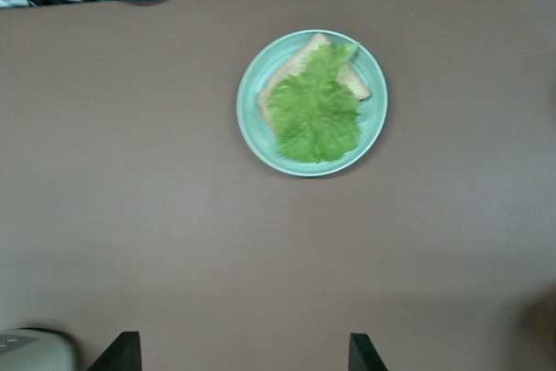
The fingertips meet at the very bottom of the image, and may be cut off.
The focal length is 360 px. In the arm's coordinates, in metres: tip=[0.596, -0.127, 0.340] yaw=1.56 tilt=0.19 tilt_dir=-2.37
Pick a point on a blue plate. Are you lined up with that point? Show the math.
Blue plate: at (260, 139)
Going straight down, the gripper lands at: (293, 275)
Gap right in the image ≈ -0.039 m
Gap up in the image ≈ 0.191 m
Image right, in the arm's axes = (cos(yaw), sin(yaw)) = (cos(1.56), sin(1.56)) = (0.011, 1.000)
Image up, in the arm's axes = (-sin(yaw), cos(yaw)) = (-1.000, 0.011)
Move = gap right × image right + gap up × image up = -0.039 × (0.011, 1.000) + 0.191 × (-1.000, 0.011) = (-0.191, -0.037) m
New position = tip + move = (0.596, -0.127) + (-0.191, -0.037) = (0.405, -0.164) m
Length of the move = √((-0.191)² + (-0.037)²) = 0.195 m
Lined up (within 0.02 m)? 0.195 ≥ 0.02, so no
